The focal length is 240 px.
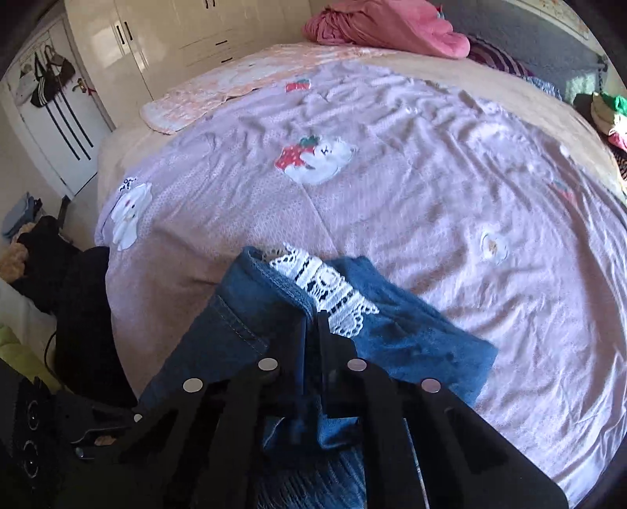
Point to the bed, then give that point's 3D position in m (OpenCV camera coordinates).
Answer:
(392, 204), at (0.075, -0.050, 0.211)

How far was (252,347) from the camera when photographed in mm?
115

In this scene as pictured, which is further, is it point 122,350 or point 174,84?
point 174,84

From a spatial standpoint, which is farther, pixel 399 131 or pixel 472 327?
pixel 399 131

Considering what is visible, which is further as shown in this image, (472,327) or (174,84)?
(174,84)

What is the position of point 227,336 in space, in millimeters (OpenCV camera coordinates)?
(-46, 43, 122)

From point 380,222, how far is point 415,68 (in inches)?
28.21

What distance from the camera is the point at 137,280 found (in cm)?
21.6

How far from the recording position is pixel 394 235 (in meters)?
0.193

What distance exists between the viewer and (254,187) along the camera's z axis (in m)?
0.250

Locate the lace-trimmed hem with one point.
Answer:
(325,289)

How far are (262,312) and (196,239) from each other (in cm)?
13.5

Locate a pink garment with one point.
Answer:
[384,23]

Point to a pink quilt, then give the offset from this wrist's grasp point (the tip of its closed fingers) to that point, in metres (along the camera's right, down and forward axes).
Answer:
(412, 204), offset (0.093, -0.086, 0.078)

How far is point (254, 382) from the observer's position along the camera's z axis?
65mm

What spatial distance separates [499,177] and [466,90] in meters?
0.447

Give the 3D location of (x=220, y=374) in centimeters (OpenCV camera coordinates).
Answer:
(-4.8, 6.2, 11.1)

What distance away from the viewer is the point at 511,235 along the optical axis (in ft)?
0.574

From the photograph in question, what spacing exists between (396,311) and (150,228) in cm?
28.3

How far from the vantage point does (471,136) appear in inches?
10.06

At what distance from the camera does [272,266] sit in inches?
5.32
